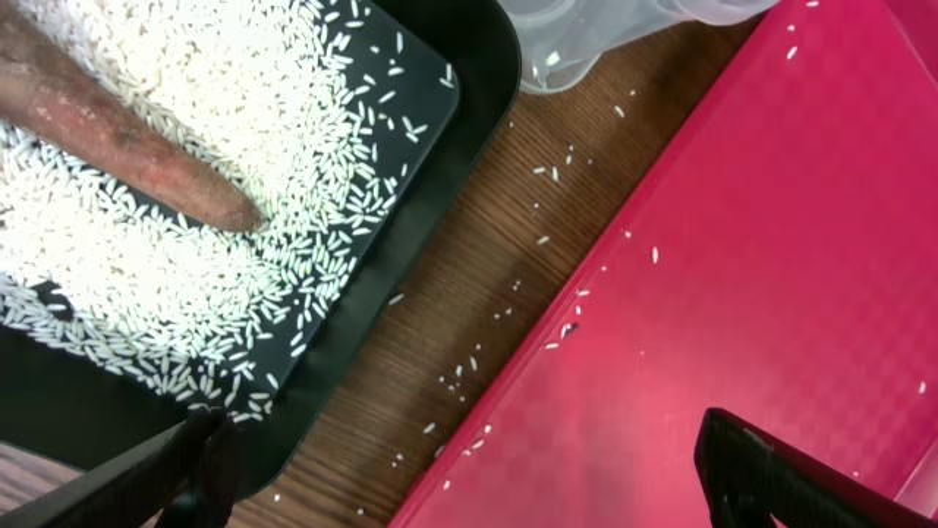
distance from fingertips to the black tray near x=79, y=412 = 0.141 m
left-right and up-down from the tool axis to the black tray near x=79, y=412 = left 0.127 m, then down 0.039 m
